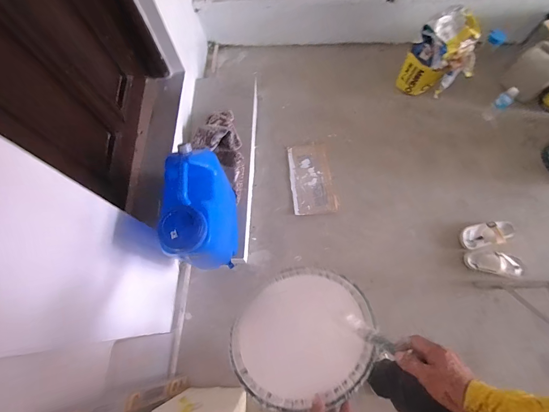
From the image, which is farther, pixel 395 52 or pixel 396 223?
pixel 395 52

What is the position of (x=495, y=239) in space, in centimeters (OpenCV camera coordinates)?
(98.8, 14.9, 131.1)

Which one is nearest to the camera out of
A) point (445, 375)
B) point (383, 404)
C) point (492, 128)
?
point (445, 375)

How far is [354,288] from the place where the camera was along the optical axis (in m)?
0.661

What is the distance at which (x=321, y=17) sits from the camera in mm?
1702

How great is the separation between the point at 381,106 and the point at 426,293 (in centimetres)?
94.4

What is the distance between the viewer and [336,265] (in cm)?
134.6

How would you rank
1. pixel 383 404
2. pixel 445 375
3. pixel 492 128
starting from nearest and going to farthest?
1. pixel 445 375
2. pixel 383 404
3. pixel 492 128

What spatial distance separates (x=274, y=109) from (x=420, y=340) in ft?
4.570

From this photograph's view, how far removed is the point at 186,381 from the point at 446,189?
142.1cm

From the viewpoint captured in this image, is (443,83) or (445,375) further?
(443,83)

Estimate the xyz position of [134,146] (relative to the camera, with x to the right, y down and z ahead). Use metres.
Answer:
(-0.617, -0.262, 1.293)

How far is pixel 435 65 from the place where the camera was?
1396 mm

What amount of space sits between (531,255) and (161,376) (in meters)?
1.718

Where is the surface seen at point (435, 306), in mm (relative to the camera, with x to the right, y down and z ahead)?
(687, 431, 1252)

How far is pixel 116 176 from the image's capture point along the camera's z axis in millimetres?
1132

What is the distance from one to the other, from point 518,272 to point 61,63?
187.5 centimetres

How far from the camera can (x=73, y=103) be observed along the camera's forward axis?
3.064 feet

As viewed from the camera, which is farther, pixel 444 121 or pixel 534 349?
pixel 444 121

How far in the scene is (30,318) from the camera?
61.6 centimetres

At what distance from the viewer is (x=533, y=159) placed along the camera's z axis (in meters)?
1.507

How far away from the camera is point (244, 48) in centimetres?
190.5

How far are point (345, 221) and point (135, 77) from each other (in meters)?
1.162
